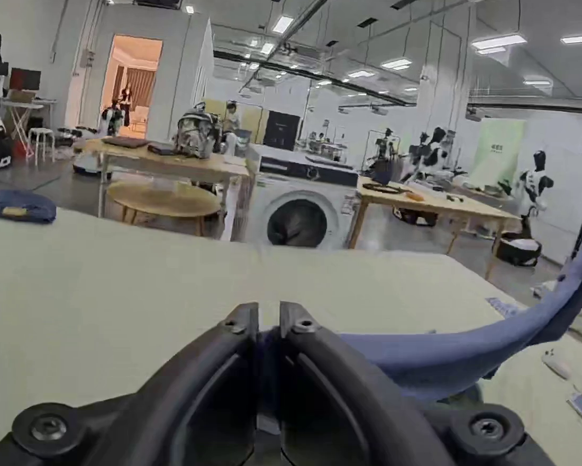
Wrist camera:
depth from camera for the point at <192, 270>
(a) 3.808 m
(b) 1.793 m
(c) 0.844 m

(c) 0.844 m

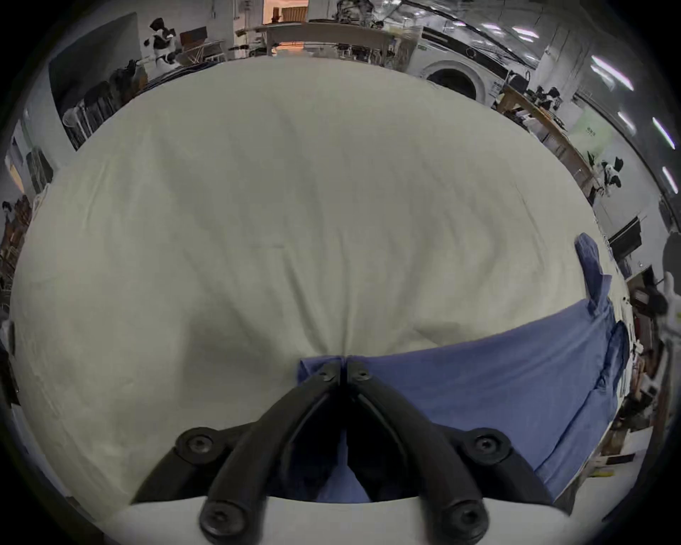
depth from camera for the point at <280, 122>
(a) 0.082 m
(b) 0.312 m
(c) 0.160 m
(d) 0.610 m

(c) 0.160 m

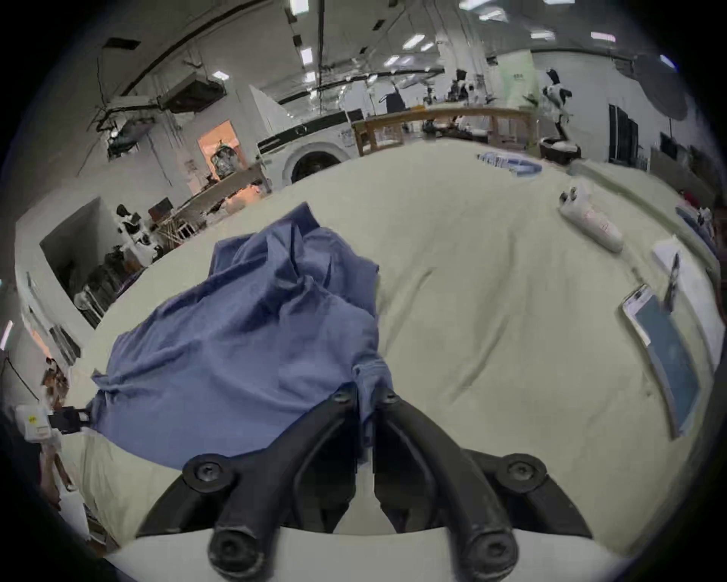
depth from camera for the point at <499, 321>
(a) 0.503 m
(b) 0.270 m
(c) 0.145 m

(c) 0.145 m

